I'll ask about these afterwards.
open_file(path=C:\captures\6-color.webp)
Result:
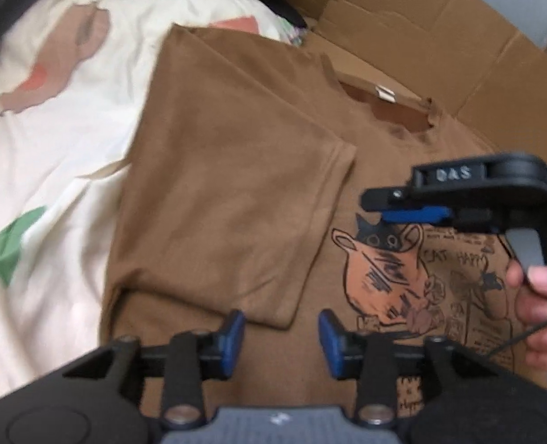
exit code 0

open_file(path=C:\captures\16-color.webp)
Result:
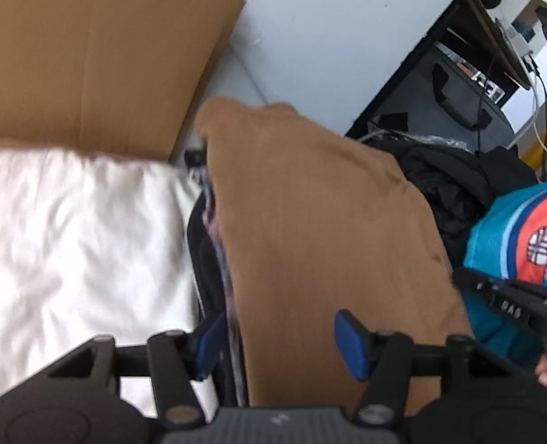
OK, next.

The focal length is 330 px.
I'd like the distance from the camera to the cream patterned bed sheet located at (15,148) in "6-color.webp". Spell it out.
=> nineteen centimetres
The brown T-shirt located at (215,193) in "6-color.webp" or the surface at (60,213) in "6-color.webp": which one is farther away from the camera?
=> the brown T-shirt located at (215,193) in "6-color.webp"
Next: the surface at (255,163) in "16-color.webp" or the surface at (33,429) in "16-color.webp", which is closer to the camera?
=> the surface at (33,429) in "16-color.webp"
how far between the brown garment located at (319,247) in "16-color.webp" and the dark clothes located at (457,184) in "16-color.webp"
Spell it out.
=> twenty-six centimetres
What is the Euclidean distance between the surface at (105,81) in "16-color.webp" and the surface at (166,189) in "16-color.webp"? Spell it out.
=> twelve centimetres
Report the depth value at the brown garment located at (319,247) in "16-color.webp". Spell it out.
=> twenty centimetres
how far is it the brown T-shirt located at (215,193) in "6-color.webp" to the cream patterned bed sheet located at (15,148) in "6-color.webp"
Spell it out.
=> sixteen centimetres
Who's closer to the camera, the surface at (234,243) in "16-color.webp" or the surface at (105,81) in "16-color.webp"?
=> the surface at (234,243) in "16-color.webp"
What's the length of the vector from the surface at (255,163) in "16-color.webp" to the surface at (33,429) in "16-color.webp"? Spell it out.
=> nineteen centimetres
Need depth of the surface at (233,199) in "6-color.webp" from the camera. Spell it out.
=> twenty-two centimetres
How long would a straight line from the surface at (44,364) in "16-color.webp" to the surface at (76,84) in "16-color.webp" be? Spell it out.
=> twenty-four centimetres
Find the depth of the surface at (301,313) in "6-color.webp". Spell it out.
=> twenty centimetres
